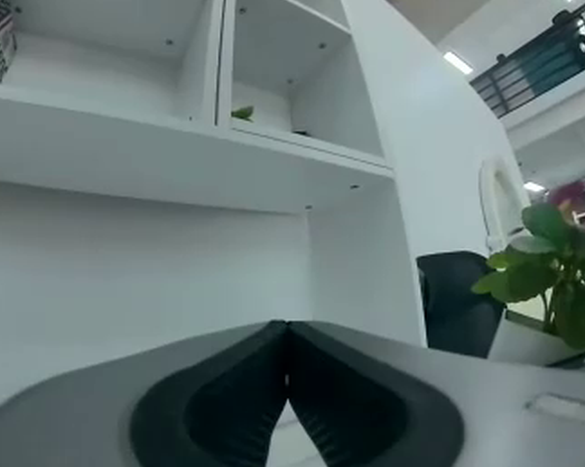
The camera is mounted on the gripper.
Can you estimate how far pixel x=371, y=100 is from pixel x=484, y=175 in inches? No need to be exact. Digits only.
46
Can you estimate how far pixel x=74, y=85 is from pixel x=114, y=238 in inches? No need to be exact. Digits only.
12
Can you estimate how far pixel x=484, y=321 is from pixel x=127, y=134 in inches? No need to be exact. Digits only.
38
please estimate depth for pixel x=484, y=175
[inches] No need to be exact. Digits only.
48
In this photo, does pixel x=114, y=238 lie less than 21 inches from the point the shot was taken from? Write 1 for yes and 0 for no.
1
Hey, which is nearer the camera, pixel x=371, y=100 or pixel x=452, y=0?
pixel x=371, y=100
